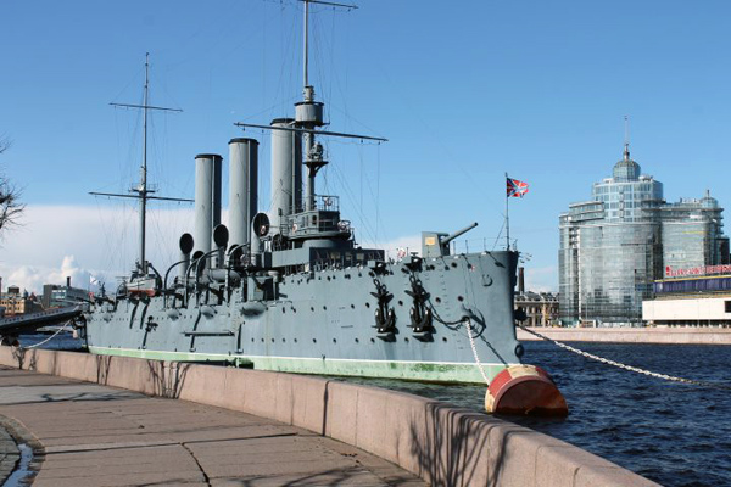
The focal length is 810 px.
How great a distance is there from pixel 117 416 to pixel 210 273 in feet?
88.2

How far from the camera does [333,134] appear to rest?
43.5 m

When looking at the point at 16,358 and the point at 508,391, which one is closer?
the point at 508,391

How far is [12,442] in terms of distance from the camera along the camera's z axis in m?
9.98

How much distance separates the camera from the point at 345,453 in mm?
9227

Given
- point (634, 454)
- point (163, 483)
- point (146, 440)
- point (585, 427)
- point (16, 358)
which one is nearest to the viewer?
point (163, 483)

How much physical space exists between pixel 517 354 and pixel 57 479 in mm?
20968

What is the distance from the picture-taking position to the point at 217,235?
4353 cm

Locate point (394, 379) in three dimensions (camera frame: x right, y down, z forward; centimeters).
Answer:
(103, 487, 2908)

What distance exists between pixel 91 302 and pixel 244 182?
2016 centimetres

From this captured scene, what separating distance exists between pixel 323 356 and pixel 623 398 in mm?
11159

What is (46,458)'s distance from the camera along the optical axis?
8992 mm

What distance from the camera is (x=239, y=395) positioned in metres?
13.3

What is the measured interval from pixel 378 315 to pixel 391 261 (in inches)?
83.9

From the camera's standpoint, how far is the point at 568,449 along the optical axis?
5.93 meters

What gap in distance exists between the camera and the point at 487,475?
675 centimetres

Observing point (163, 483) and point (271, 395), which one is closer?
point (163, 483)

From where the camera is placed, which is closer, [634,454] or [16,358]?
[634,454]

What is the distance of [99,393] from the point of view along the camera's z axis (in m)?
16.5

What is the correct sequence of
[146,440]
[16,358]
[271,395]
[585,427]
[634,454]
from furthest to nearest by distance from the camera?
[16,358]
[585,427]
[634,454]
[271,395]
[146,440]

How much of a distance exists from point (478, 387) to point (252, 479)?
1996 centimetres

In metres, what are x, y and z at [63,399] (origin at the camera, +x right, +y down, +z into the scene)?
(-5.69, 2.95, 15.32)

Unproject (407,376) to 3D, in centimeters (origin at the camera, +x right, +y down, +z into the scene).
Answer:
(148, 471, 2866)
